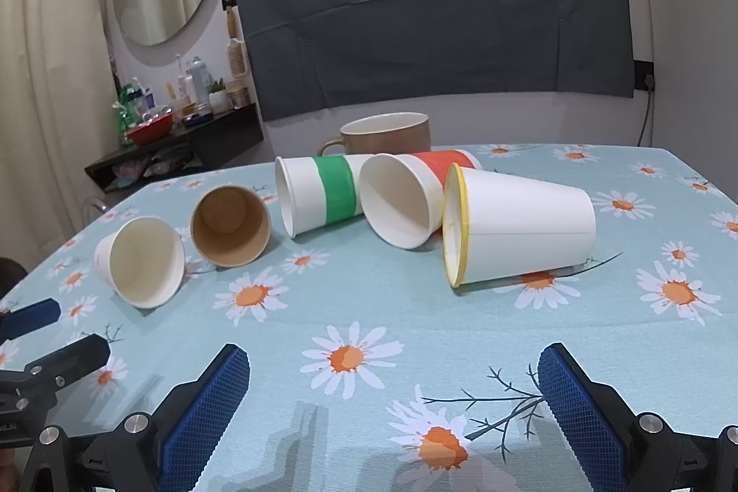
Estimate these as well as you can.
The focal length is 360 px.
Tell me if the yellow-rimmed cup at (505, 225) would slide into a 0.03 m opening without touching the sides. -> no
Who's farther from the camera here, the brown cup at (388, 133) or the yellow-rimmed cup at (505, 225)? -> the brown cup
